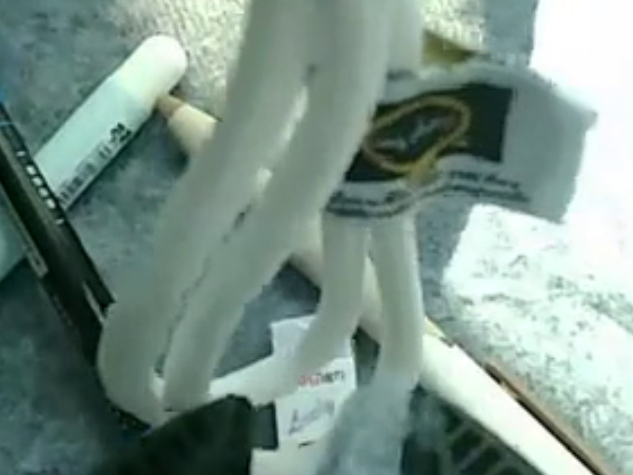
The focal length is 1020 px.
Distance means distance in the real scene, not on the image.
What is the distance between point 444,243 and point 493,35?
0.160 ft

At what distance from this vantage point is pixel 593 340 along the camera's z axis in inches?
8.29

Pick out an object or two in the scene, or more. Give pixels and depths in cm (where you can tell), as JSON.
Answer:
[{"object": "label", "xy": [462, 134]}, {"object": "blue pen", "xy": [5, 175], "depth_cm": 19.9}, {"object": "wooden pencil", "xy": [548, 469]}]

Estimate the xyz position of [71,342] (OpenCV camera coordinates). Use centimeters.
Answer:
(-5.1, 2.2, 21.1)

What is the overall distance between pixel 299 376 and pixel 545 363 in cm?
5.3

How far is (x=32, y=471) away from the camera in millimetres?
205

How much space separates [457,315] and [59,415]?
8.4 centimetres

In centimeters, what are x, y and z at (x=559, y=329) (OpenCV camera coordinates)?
(5.0, 1.9, 21.1)

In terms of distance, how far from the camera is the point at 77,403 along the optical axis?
8.21 inches

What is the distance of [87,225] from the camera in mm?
216

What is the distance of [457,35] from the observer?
0.226 metres

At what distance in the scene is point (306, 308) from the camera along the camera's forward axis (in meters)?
0.213

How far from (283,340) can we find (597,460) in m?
0.068

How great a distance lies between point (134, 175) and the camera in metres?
0.219

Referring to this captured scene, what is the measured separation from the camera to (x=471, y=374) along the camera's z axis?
0.200 m
